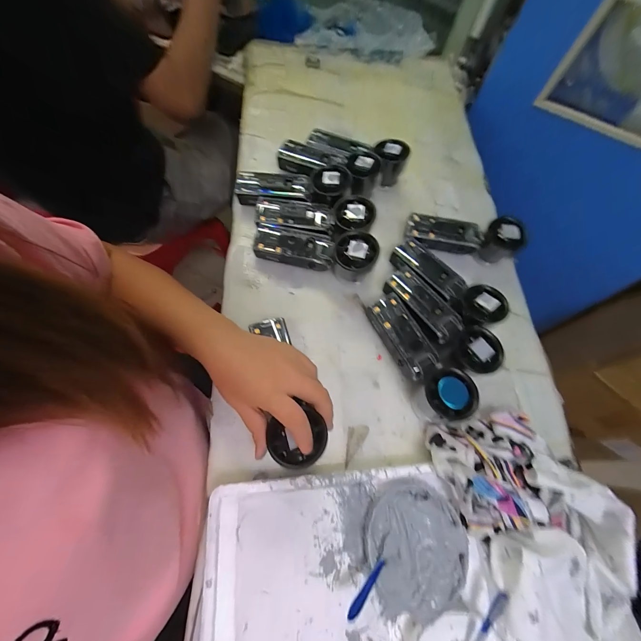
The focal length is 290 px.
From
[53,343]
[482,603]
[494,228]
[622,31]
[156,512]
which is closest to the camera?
[53,343]

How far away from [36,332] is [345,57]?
2.651ft

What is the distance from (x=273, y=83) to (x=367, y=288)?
51.3cm

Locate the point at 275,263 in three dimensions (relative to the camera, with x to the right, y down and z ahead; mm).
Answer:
(-64, -81, 414)

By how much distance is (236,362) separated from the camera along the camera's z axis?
0.927ft

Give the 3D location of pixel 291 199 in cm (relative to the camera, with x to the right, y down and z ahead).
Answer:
(-4.3, -17.7, 42.3)

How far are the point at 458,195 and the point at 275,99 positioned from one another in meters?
0.388

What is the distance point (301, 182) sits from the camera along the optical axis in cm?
44.2

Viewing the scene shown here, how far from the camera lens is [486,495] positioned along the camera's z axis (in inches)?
10.80

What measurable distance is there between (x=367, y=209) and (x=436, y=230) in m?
0.122

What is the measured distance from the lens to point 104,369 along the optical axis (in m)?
0.190

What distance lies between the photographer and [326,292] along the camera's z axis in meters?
0.403

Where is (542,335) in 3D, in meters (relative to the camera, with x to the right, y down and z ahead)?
(0.771, 0.050, 1.006)

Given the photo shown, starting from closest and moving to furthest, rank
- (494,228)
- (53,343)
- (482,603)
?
1. (53,343)
2. (482,603)
3. (494,228)

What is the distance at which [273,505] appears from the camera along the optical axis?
0.286 m

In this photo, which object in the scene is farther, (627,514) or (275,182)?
(275,182)

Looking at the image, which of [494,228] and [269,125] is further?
[269,125]

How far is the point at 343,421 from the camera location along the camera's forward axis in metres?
0.337

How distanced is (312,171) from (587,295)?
0.869 m

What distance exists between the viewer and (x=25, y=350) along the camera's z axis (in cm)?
15.9

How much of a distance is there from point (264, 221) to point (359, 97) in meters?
0.404

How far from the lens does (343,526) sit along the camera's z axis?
0.946 feet

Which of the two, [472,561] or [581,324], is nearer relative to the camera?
[472,561]
